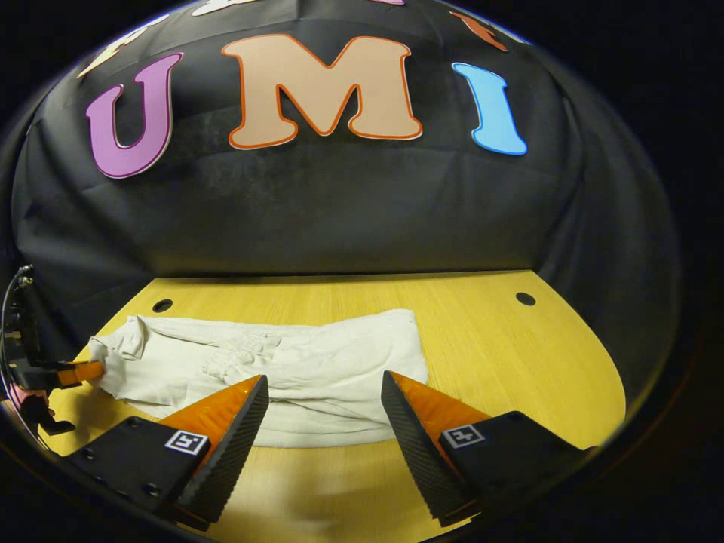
Input: Distance of the surface at (213, 151) from the lens?
Output: Its depth is about 336 mm.
Input: I need to know if the surface at (443, 170) is closer than 700 mm to the camera.
Output: yes
Input: does the surface at (331, 151) sit closer to the lens than the surface at (451, 226) does
Output: yes
Input: Estimate how far from the lens the surface at (472, 239) is.
Output: Close to 529 mm.
Input: How far from the surface at (451, 226) is the surface at (385, 230)?
Output: Estimated: 153 mm.
Input: Say the depth of the surface at (385, 230).
Output: Maybe 502 mm.
Input: distance from camera to the surface at (231, 411)?
Output: Around 87 mm.
